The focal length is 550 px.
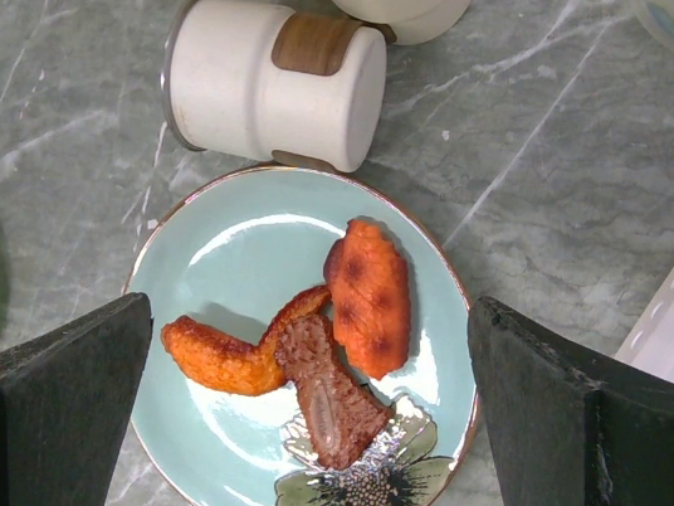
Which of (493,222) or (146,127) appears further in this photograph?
(146,127)

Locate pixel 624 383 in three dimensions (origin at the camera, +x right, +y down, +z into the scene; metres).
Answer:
(0.044, 0.020, 0.085)

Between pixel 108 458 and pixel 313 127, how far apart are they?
0.494ft

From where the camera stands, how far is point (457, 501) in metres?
0.279

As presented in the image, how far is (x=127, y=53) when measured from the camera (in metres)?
0.326

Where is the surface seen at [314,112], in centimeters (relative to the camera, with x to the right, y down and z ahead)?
(-0.9, -5.8, 22.5)

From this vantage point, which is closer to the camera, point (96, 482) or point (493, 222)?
point (96, 482)

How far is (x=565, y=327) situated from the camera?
10.24 inches

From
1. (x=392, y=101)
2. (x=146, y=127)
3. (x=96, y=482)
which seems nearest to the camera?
(x=96, y=482)

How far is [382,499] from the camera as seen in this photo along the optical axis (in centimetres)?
27.3

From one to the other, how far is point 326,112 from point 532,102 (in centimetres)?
10.5

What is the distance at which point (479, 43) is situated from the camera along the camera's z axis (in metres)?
0.264

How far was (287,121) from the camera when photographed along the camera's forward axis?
0.231 m

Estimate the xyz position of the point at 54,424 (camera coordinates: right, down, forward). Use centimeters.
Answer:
(-5.1, 3.1, 9.9)

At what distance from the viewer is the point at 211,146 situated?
10.13 inches

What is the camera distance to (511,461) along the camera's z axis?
0.115 meters

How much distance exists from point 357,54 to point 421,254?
9.6 cm

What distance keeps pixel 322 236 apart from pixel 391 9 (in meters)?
0.114

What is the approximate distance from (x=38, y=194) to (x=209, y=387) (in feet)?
0.583

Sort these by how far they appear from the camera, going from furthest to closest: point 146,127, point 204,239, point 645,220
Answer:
point 146,127
point 204,239
point 645,220

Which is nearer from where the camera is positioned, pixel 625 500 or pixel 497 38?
pixel 625 500

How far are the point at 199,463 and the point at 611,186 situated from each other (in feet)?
0.844

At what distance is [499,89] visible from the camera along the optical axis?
0.863 feet
